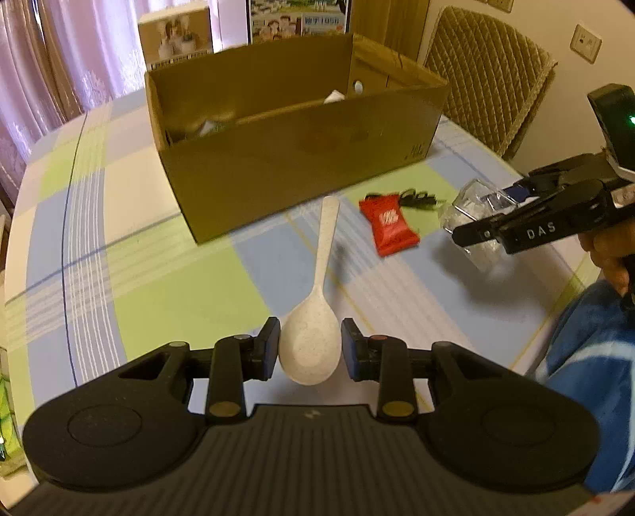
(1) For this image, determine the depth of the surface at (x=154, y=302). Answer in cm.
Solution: 26.2
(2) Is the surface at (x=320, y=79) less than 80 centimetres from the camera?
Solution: Yes.
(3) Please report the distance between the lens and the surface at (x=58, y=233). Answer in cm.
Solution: 29.8
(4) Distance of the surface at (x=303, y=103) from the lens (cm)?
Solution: 46.4
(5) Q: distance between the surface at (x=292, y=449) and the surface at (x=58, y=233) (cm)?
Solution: 43.4
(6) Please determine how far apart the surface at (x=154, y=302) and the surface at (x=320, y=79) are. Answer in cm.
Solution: 41.9
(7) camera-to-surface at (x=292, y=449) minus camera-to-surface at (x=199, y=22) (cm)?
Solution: -32.4
